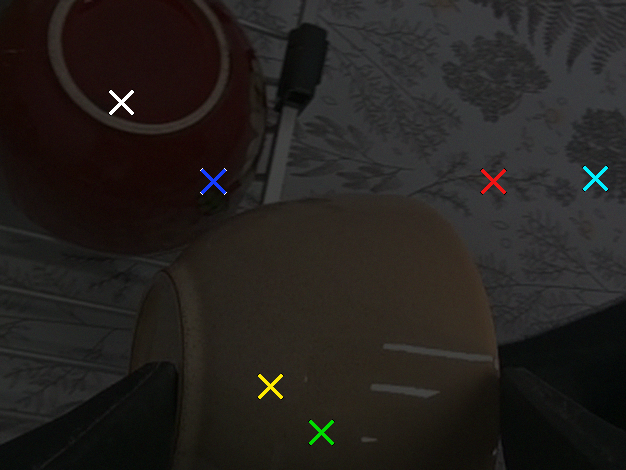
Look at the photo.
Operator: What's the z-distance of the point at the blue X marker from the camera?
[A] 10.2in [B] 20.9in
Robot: A
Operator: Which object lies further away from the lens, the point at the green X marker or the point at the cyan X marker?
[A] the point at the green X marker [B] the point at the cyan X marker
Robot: B
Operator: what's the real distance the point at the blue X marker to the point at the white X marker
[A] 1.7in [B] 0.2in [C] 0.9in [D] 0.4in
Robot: A
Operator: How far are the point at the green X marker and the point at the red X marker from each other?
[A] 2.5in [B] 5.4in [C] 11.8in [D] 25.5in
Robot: C
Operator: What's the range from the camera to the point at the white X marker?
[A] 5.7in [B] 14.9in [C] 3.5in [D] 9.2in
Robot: D
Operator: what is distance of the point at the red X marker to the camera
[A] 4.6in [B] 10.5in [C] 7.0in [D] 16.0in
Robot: D
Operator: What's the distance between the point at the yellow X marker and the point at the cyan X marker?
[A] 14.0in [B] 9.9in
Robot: A
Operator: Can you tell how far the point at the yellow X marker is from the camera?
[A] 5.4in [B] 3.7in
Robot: A
